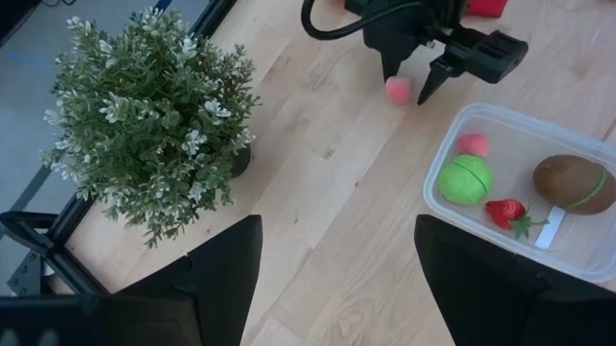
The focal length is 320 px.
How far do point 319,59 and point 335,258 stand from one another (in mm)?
256

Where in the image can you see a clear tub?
[583,253]

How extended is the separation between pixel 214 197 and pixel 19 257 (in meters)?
0.36

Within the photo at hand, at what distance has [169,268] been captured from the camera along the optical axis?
2.67 inches

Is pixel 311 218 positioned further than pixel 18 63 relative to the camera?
No

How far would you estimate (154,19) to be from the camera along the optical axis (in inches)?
9.86

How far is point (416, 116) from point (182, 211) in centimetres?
28.0

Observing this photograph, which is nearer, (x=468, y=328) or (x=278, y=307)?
(x=468, y=328)

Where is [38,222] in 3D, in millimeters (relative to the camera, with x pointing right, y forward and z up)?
(-384, 450, -71)

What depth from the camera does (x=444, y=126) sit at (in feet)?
1.20

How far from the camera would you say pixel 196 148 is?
9.21 inches

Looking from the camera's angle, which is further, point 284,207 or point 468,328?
point 284,207

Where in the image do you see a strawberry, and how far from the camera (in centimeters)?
(505, 212), 30.9 centimeters

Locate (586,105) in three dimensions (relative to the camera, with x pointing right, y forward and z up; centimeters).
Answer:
(30.2, 33.7, 7.3)

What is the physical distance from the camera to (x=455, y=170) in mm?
316

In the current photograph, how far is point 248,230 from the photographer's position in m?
0.09

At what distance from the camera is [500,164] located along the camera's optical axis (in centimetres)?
34.4

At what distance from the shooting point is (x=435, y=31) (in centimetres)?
27.0

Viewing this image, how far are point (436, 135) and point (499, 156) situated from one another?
7.0 centimetres
